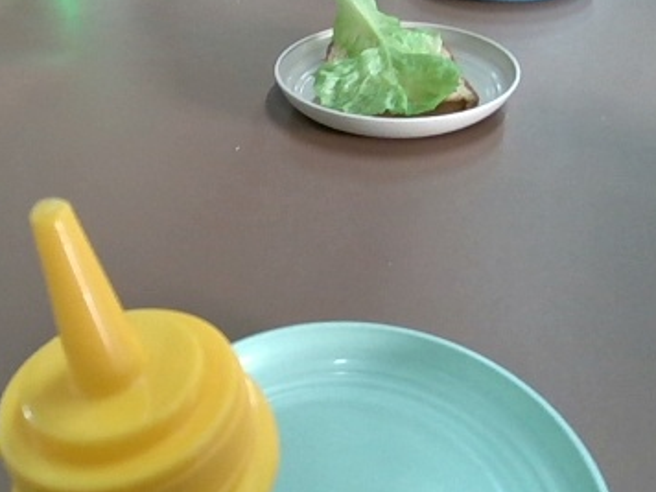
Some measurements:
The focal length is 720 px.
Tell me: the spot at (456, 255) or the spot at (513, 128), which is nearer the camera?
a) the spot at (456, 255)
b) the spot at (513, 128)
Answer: a)
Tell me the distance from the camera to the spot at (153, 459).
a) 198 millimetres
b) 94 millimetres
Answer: b)
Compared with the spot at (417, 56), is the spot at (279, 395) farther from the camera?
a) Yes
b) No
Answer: b)
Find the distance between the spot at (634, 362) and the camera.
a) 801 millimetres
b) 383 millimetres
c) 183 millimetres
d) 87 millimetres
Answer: b)
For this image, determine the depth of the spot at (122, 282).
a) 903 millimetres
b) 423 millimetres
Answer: b)
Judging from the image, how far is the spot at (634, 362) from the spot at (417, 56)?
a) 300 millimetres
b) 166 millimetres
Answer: a)
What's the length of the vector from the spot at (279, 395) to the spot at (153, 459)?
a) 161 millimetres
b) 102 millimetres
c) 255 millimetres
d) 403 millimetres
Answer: c)
